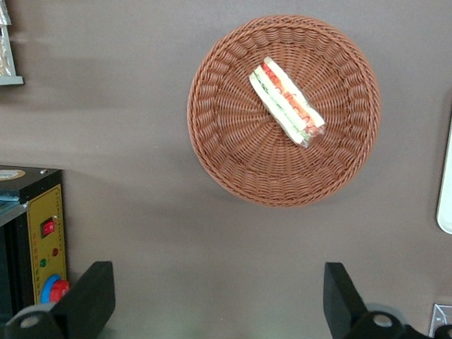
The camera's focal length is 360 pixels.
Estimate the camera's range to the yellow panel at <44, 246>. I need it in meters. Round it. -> 0.58 m
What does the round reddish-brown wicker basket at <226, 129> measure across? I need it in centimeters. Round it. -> 29 cm
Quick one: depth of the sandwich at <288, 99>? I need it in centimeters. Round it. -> 50 cm
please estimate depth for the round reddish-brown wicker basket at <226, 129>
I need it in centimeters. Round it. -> 59 cm
